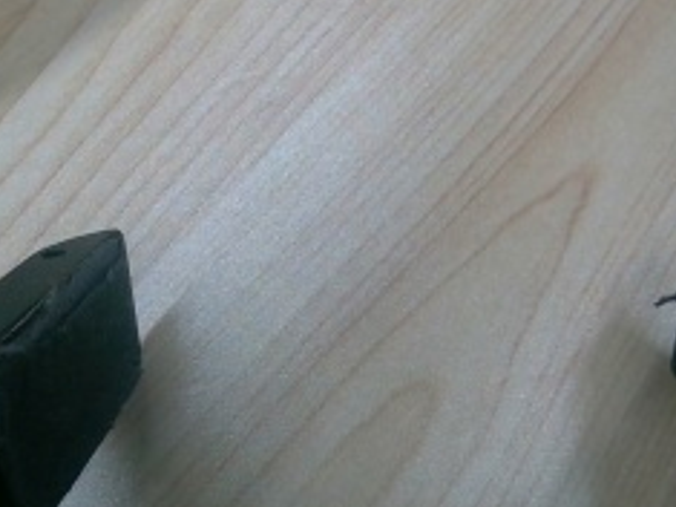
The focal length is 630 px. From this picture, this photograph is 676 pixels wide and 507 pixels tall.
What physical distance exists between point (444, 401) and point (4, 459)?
6.0 centimetres

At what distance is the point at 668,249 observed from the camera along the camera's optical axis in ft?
0.345

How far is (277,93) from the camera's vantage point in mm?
122

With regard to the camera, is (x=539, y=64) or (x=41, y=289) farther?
(x=539, y=64)

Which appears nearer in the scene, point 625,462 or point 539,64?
point 625,462

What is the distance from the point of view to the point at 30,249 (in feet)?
0.358

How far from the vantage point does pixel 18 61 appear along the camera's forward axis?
0.417 ft

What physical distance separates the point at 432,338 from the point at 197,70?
0.231ft

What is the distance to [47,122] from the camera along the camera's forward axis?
0.395ft

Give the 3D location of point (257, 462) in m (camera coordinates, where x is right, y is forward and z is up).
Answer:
(-0.012, 0.093, -0.031)

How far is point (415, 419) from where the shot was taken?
0.309 feet

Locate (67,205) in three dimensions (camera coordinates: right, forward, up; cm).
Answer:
(-4.8, 11.3, 0.8)

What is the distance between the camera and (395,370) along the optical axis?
0.321 feet

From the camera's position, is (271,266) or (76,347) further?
(271,266)

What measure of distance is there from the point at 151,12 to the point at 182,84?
0.021 meters

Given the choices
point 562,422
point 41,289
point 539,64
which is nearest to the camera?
point 41,289

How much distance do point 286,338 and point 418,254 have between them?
26mm

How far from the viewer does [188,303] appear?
0.340ft

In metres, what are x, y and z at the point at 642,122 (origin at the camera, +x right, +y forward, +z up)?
(0.058, 0.117, 0.025)

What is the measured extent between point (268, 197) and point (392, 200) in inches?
0.86

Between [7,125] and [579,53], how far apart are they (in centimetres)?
11.2

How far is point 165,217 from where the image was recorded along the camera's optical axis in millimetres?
111

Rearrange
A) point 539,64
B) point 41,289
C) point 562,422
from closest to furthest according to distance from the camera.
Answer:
point 41,289 → point 562,422 → point 539,64
